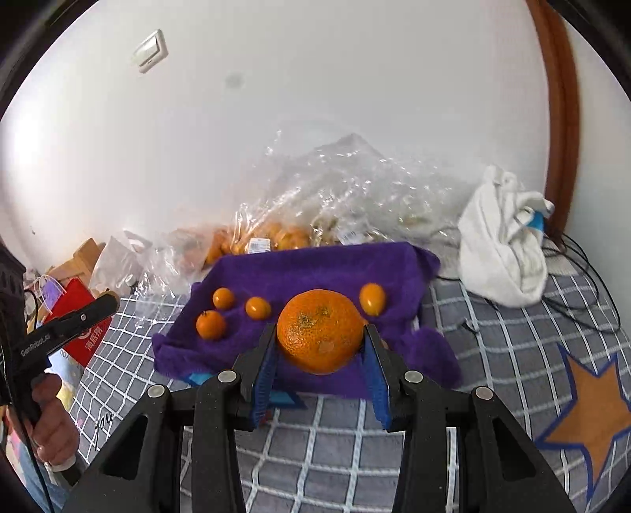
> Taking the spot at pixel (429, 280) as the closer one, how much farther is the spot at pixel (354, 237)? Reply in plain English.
The front-to-back separation from the spot at pixel (429, 280) back to the spot at pixel (354, 237) is 2.8 in.
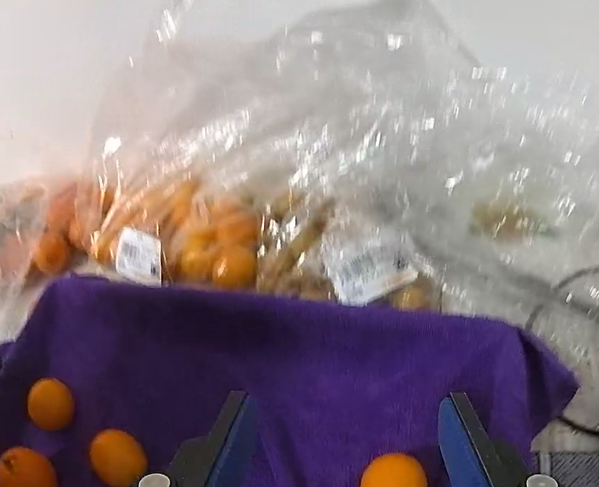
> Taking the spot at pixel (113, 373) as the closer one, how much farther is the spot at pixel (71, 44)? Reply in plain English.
The front-to-back separation from the spot at pixel (113, 373) back to the spot at pixel (71, 44) is 1.7 in.
